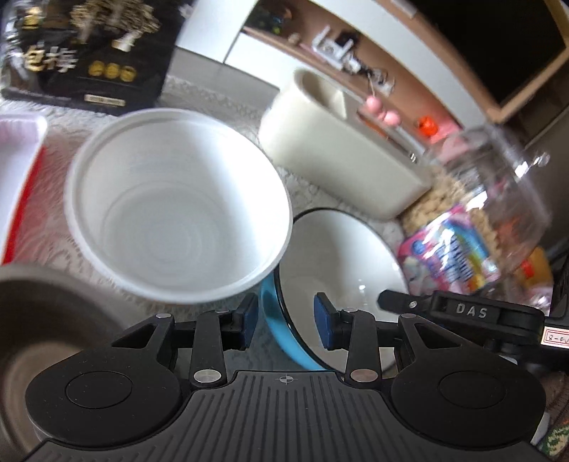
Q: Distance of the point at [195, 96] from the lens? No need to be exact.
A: 0.32 metres.
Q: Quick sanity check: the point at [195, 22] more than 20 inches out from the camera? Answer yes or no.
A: Yes
